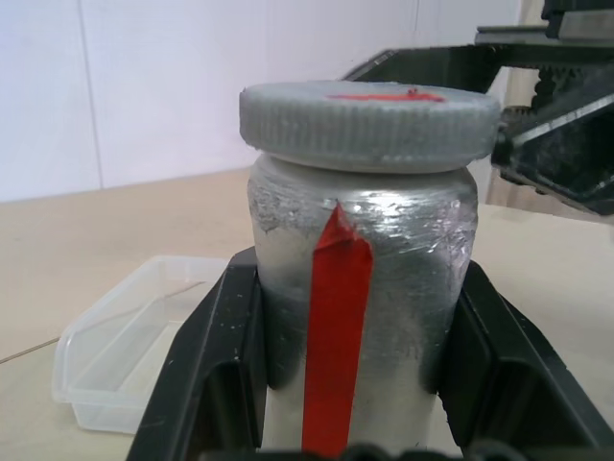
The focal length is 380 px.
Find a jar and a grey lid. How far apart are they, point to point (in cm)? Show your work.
Jar: pixel (382, 151), depth ≈ 5.6 cm
Grey lid: pixel (333, 125), depth ≈ 5.5 cm
Difference across the image ≈ 0.8 cm
Depth difference = 5.6 - 5.5 = 0.1 cm
Total distance = √(difference across the image² + depth difference²) = √(0.8² + 0.1²) = 0.8 cm
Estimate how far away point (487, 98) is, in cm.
6.0
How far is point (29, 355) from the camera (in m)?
0.217
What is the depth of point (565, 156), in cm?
6.9
